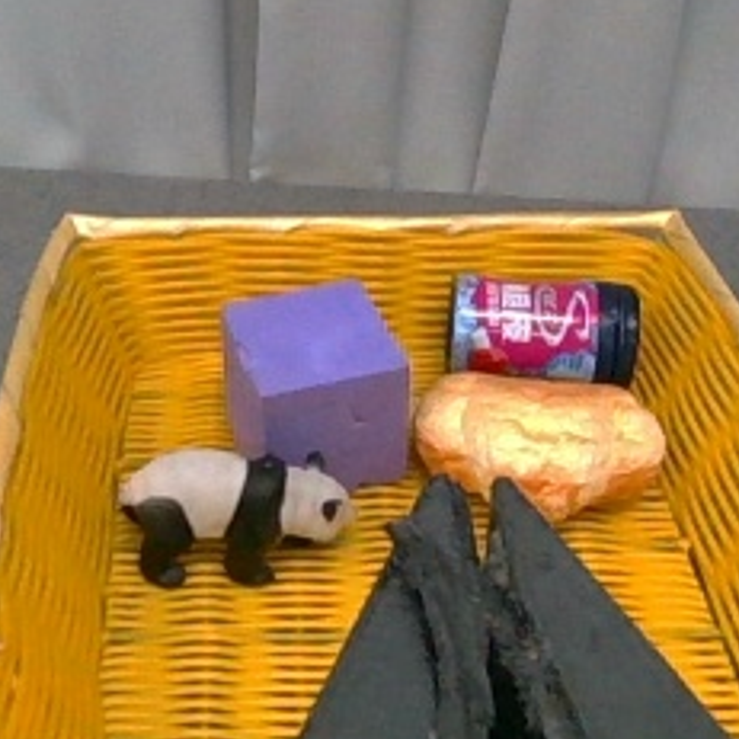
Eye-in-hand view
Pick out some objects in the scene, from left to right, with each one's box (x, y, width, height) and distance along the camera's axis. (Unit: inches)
1. panda figurine: [118, 448, 237, 141], 17.3 in
2. purple cube: [224, 278, 189, 211], 18.3 in
3. orange object: [416, 371, 249, 150], 18.1 in

